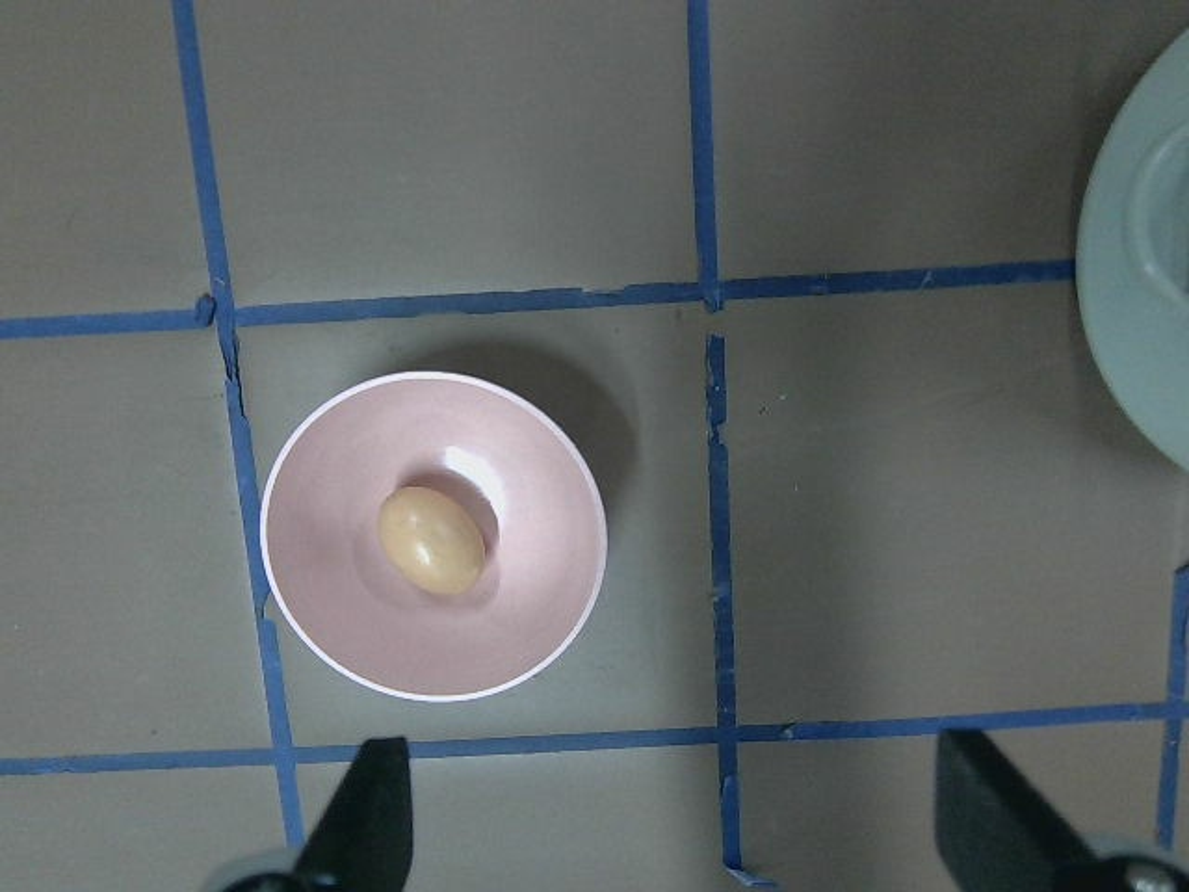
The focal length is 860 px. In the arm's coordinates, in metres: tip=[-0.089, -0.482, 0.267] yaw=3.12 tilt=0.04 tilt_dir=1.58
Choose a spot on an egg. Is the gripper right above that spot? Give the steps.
Egg: at (431, 537)
Going straight down, the gripper lands at: (626, 478)
Offset right in the picture ≈ -0.093 m
Offset up in the picture ≈ -0.020 m
Picture right, in the arm's axes = (cos(yaw), sin(yaw)) = (cos(3.12), sin(3.12)) = (-1.000, 0.022)
Picture up, in the arm's axes = (-sin(yaw), cos(yaw)) = (-0.022, -1.000)
Move = offset right × picture right + offset up × picture up = -0.093 × (-1.000, 0.022) + (-0.020) × (-0.022, -1.000) = (0.093, 0.018) m
Target = tip + move = (-0.089, -0.482) + (0.093, 0.018) = (0.004, -0.464) m
Length of the move = √(0.093² + 0.018²) = 0.095 m
Lined up (within 0.02 m)? 0.095 ≥ 0.02, so no
